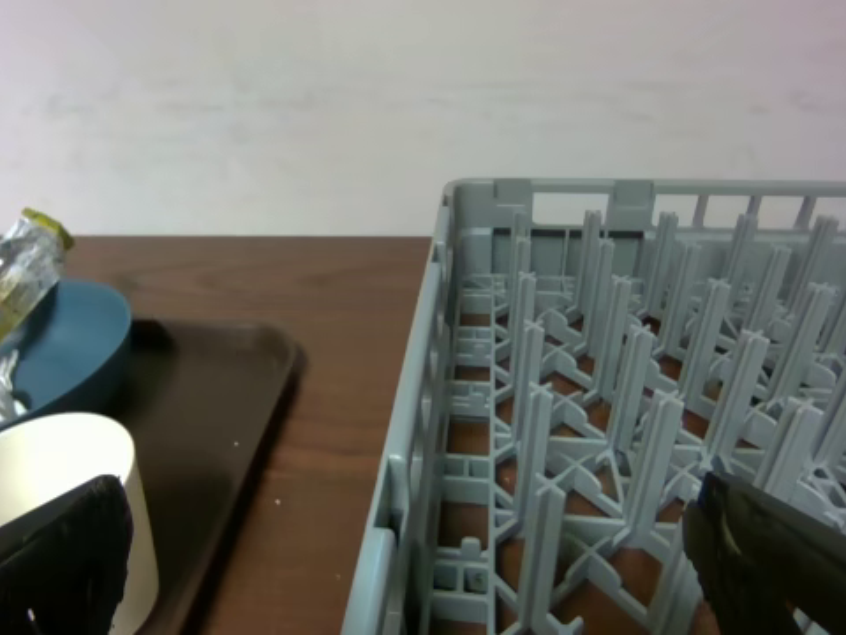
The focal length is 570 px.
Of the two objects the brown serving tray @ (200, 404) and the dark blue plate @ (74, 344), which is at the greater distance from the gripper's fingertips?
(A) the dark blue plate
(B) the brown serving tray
A
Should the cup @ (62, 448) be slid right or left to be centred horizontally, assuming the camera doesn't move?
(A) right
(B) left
A
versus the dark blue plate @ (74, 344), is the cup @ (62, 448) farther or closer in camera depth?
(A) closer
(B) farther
A
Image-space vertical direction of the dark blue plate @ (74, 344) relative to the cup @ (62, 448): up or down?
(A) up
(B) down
A
